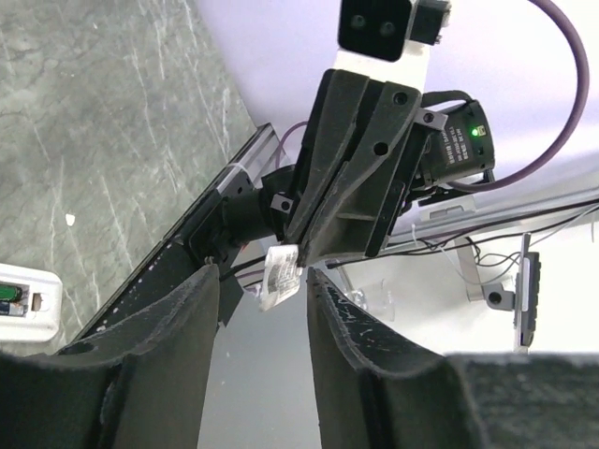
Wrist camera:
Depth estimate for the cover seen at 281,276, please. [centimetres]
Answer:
I'd say 15.8 centimetres.
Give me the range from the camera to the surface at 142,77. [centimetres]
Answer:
Roughly 45.2 centimetres.
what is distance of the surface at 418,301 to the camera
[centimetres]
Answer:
It's about 96.6 centimetres away.
